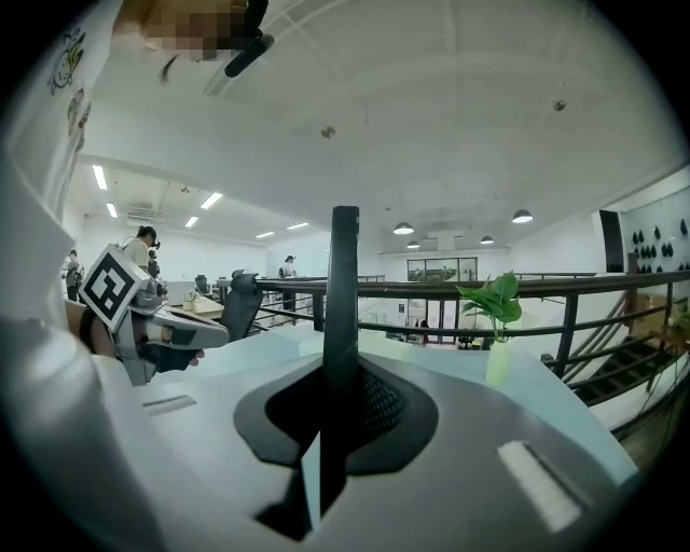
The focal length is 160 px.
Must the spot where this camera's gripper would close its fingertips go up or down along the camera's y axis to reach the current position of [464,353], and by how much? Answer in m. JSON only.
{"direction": "down", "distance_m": 0.248}

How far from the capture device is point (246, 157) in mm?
1706

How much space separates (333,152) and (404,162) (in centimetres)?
145.8

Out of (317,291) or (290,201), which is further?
(290,201)

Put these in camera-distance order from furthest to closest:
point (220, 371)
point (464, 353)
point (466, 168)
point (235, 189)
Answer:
point (466, 168), point (235, 189), point (464, 353), point (220, 371)

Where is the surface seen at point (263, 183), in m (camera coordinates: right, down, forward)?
(-1.183, -1.312, 2.094)

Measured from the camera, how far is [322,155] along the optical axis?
259.4cm

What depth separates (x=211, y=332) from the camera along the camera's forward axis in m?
0.160

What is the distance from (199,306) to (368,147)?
342.3cm

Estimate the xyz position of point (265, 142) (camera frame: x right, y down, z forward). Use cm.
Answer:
(-108.6, -180.9, 178.6)

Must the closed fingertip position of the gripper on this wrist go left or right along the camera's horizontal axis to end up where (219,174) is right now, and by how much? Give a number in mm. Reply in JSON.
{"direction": "left", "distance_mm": 1542}

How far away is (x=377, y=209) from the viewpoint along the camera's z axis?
4543 mm

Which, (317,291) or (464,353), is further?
(317,291)

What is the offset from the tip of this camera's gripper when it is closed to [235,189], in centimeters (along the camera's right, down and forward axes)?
(-144.8, -117.6, 171.1)

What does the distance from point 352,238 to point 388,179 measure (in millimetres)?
4026

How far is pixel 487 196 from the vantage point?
3.405 meters

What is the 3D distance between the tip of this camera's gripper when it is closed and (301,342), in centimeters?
65.9

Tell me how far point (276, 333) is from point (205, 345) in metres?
0.690

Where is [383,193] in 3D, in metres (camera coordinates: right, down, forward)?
(1.010, -2.023, 3.870)

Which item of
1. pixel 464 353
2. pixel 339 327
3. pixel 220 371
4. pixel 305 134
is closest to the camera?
pixel 339 327

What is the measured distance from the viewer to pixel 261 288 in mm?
1135

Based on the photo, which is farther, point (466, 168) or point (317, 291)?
point (466, 168)

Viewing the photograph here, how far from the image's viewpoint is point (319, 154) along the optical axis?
253.9cm

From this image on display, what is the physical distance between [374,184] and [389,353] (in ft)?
12.821

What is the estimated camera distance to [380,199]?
13.517 ft

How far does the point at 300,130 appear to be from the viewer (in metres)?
2.035

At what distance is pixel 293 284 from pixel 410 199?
426.1cm
